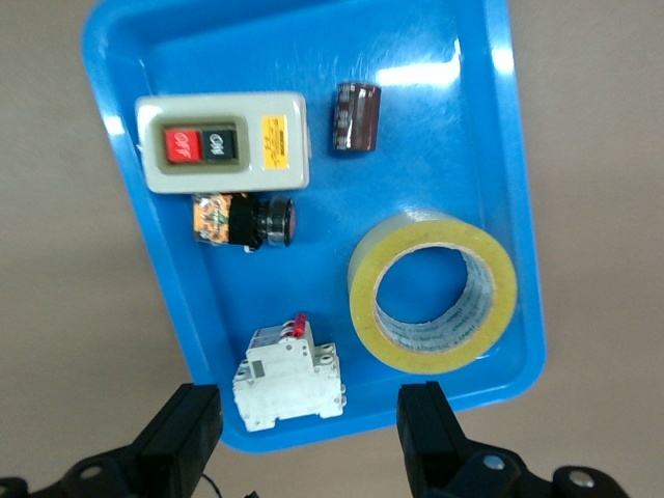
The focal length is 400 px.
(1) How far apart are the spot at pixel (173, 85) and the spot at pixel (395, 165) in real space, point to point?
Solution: 16.6 centimeters
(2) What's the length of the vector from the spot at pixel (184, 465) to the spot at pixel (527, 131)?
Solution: 29.6 centimeters
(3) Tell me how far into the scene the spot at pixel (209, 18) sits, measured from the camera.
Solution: 25.9 centimeters
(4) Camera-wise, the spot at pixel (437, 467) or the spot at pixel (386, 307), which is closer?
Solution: The spot at pixel (437, 467)
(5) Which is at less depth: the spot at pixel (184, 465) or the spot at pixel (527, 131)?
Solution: The spot at pixel (184, 465)
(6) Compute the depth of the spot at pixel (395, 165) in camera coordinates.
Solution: 29.4 centimeters
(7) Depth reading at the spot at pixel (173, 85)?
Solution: 27.7 centimeters
